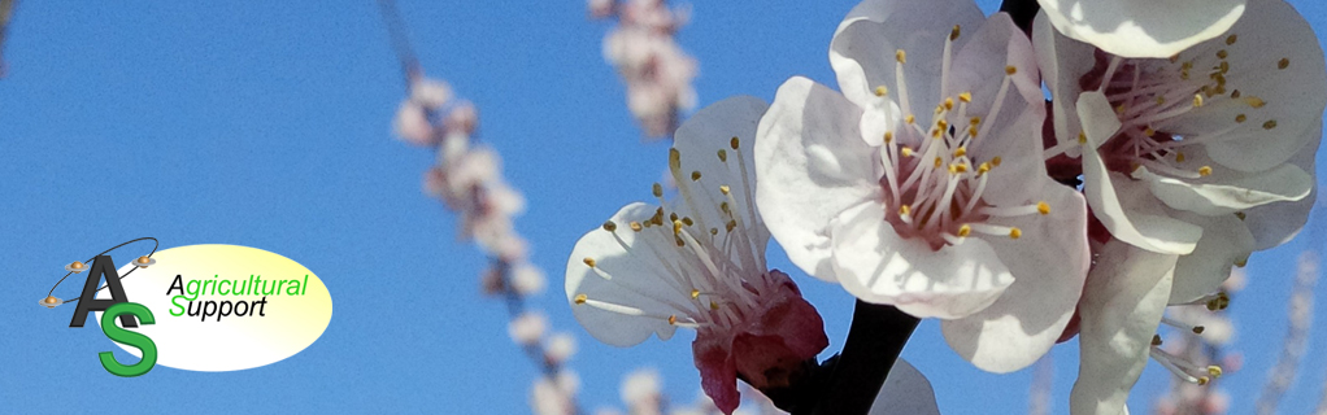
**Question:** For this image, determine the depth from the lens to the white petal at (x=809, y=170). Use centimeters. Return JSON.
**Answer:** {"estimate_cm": 14.4}

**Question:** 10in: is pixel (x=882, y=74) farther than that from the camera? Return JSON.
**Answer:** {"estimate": false}

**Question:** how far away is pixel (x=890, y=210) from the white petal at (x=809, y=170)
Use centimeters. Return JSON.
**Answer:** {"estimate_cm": 0.9}

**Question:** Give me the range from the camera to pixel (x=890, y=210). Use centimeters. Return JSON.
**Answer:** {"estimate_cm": 14.9}

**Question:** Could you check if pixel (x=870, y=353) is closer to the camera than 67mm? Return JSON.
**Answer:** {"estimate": false}

